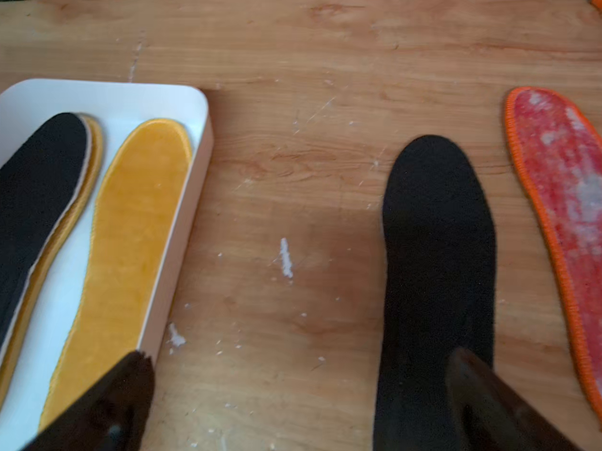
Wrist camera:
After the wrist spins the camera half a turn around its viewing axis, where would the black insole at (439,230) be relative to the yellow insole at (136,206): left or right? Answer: left
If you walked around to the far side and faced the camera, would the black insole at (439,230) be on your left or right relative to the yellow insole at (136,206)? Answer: left
